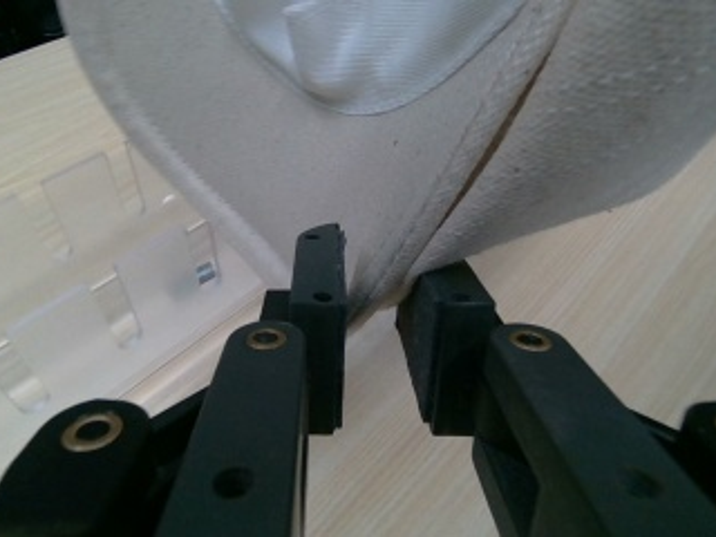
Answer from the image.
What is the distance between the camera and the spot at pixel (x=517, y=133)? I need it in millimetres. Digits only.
69

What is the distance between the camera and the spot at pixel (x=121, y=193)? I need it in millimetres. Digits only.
226

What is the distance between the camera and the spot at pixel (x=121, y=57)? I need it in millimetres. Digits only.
168

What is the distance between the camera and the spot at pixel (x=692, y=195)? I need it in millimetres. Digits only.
294

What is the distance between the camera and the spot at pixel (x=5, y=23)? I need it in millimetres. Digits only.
1277

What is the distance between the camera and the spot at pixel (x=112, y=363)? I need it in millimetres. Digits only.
189

